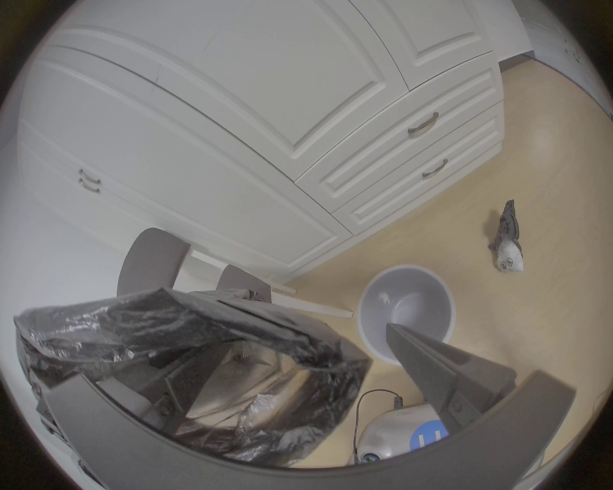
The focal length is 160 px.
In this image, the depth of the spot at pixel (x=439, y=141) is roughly 37 cm.
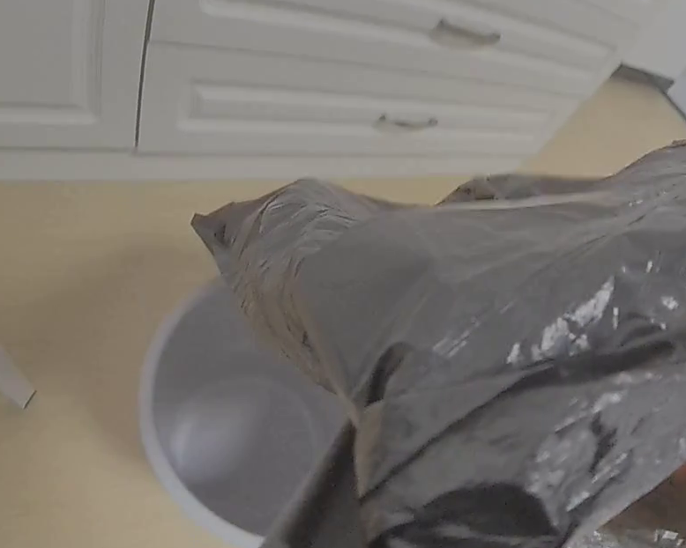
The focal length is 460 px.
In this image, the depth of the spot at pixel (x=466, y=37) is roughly 55 cm.
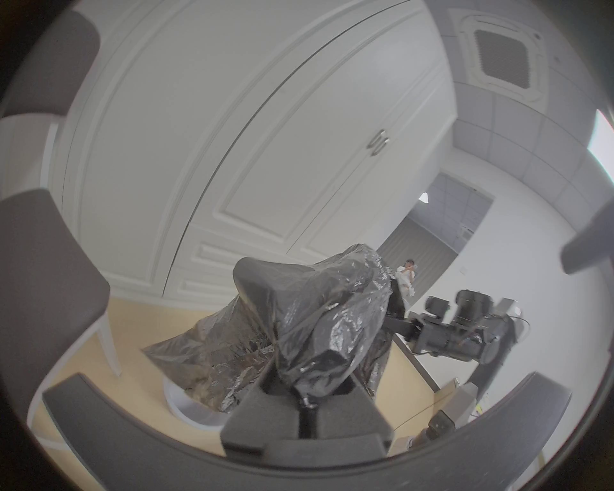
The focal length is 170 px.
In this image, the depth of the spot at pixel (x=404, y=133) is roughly 58 cm.
